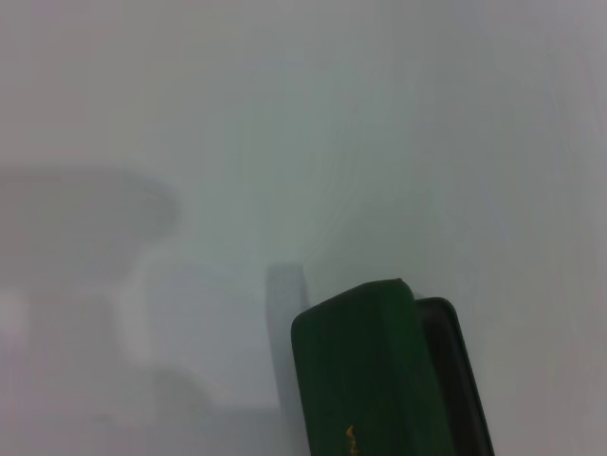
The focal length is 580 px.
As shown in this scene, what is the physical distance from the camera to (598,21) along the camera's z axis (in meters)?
0.388
